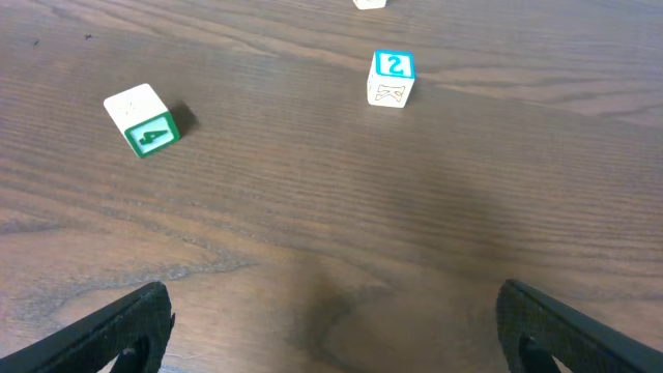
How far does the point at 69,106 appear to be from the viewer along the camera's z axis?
9.55 inches

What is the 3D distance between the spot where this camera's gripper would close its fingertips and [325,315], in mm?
96

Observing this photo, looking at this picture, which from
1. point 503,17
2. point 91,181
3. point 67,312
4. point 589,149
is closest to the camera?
point 67,312

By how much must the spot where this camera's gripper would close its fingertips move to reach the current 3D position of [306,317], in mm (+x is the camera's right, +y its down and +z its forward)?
(-12, 37, 87)

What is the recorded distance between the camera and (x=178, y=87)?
0.26 metres

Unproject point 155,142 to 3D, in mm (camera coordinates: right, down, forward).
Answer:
(-115, -28, 223)

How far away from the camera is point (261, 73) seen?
27.8 centimetres

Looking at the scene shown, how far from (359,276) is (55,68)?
0.920 ft

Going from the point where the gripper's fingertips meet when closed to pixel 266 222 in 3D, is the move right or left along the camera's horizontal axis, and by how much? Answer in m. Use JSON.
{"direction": "left", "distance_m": 0.038}

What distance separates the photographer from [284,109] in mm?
259

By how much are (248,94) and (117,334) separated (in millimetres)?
215

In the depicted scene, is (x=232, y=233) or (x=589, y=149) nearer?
(x=232, y=233)

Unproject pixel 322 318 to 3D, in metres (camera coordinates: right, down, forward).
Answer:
(-0.003, 0.073, 0.182)

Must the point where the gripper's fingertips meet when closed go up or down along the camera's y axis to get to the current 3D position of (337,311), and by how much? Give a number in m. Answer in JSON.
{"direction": "down", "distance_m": 0.035}

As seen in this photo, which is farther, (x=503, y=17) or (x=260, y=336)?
(x=503, y=17)

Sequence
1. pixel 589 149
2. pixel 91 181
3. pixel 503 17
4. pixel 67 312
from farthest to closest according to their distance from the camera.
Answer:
1. pixel 503 17
2. pixel 589 149
3. pixel 91 181
4. pixel 67 312

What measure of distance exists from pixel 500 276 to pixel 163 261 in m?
0.20

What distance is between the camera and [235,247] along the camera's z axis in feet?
0.65

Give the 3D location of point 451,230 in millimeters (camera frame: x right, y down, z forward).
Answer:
(79, 29, 217)

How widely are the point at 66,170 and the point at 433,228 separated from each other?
0.24m

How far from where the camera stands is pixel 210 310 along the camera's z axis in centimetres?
17.9

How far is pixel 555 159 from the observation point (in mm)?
256

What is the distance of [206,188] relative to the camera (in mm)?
217

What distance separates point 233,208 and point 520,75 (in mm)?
279

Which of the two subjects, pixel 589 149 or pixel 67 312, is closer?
pixel 67 312

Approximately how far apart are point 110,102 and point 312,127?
133 millimetres

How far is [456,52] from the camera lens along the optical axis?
1.035 ft
